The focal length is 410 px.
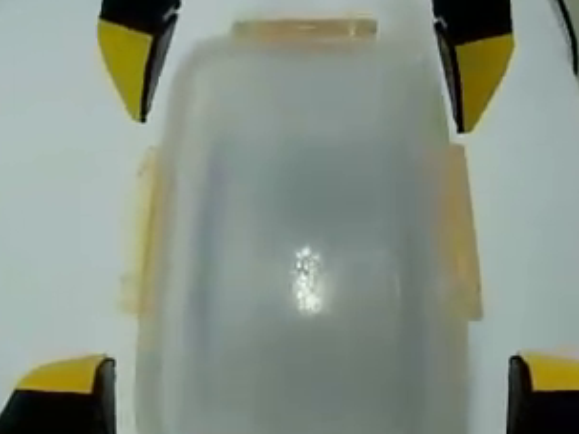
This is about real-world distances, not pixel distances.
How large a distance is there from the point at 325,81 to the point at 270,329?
0.14m

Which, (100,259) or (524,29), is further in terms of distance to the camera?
(524,29)

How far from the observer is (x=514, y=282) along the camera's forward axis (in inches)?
7.37

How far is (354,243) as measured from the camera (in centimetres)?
20.2

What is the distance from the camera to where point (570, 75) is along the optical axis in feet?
0.73

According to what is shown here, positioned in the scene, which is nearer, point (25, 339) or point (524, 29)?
point (25, 339)

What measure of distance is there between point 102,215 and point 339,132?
0.472ft

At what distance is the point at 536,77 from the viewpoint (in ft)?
0.73

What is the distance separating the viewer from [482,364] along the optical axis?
177 mm

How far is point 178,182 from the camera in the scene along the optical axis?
8.64 inches

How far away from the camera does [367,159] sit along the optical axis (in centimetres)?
21.4

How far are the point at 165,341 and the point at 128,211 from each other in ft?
0.24

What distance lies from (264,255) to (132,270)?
72 mm

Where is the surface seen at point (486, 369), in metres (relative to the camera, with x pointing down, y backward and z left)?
(0.080, -0.176, -0.096)

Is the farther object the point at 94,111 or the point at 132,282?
the point at 94,111

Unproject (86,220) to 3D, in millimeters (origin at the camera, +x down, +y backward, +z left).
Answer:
(5, -217, 119)

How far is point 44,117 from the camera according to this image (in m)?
0.24
